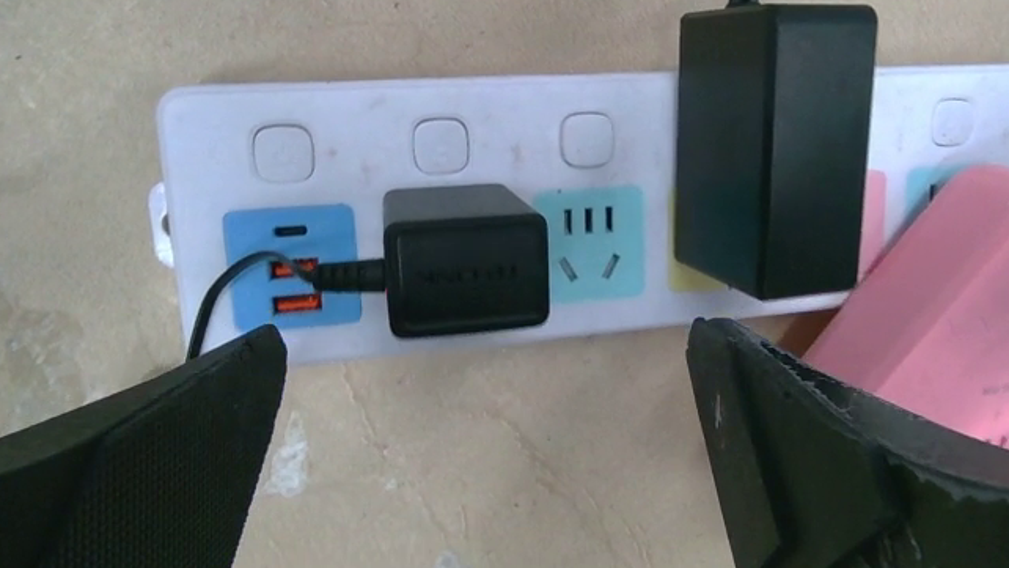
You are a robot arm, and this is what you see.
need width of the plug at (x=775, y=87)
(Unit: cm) 5.0 cm
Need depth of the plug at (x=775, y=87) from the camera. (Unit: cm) 15.5 cm
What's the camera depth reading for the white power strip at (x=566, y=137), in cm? 19.3 cm
